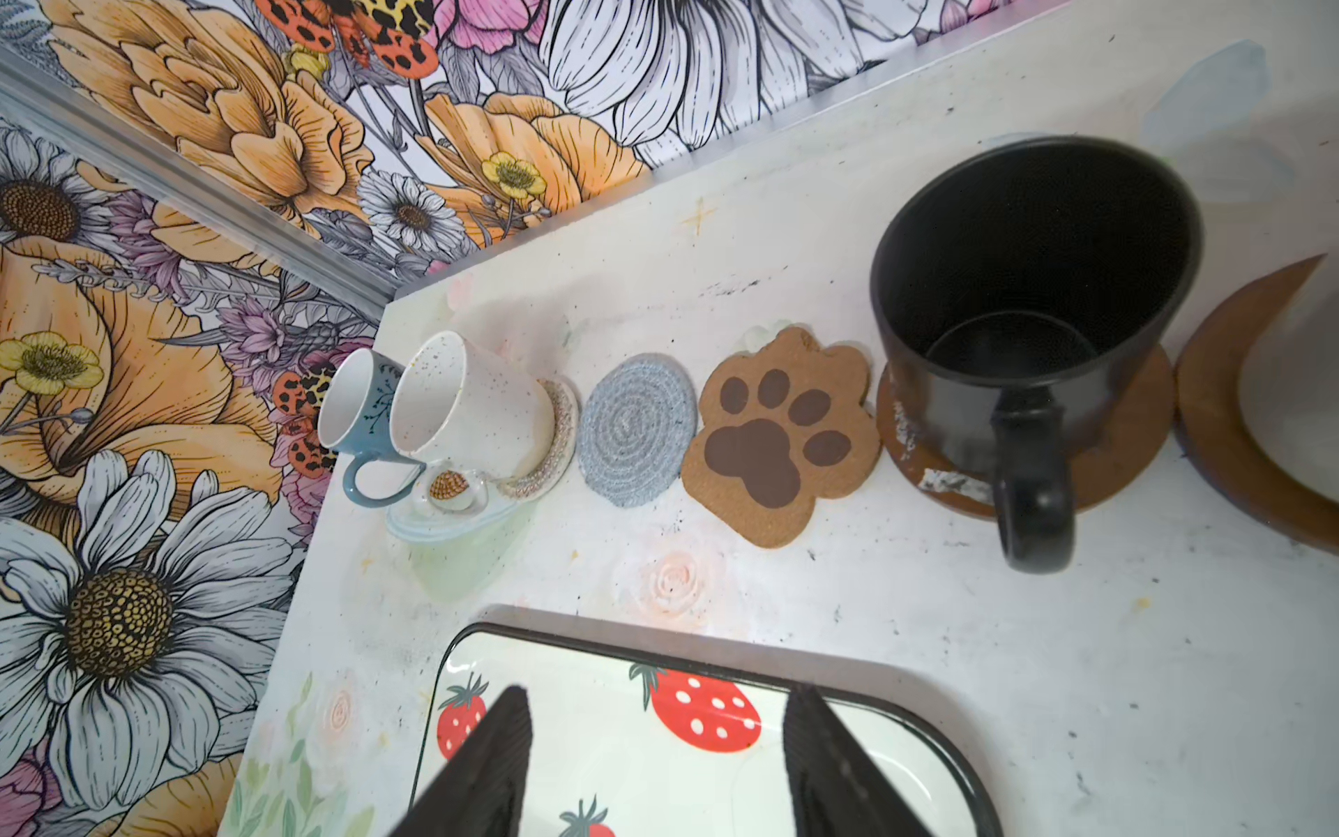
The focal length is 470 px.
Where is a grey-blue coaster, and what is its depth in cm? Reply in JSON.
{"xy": [639, 416], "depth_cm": 34.4}
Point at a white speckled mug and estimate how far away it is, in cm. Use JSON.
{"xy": [471, 411], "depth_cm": 31.5}
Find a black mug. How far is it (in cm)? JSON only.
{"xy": [1039, 257], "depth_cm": 18.5}
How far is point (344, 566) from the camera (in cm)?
52.6
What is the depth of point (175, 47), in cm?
41.5
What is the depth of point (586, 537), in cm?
34.5
